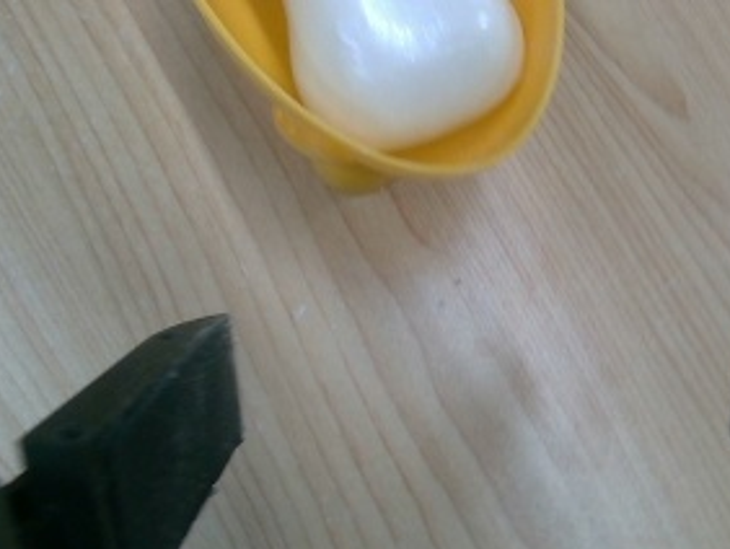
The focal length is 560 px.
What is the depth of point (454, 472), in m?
0.154
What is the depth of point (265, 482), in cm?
14.8
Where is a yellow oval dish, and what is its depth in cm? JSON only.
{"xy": [467, 148], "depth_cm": 12.5}
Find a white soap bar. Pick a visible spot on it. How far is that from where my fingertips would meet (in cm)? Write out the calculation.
Where the fingertips would meet: pixel (486, 343), depth ≈ 11.2 cm
White soap bar: pixel (407, 63), depth ≈ 11.4 cm
Ahead = object depth − fingertip depth = 11.4 − 11.2 = 0.2 cm
Right of the fingertips ≈ -1.6 cm
Down from the fingertips ≈ -5.7 cm
Straight-line distance = √(ahead² + right² + down²) = √(0.2² + (-1.6)² + (-5.7)²) = 5.9 cm
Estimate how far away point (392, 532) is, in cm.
15.0
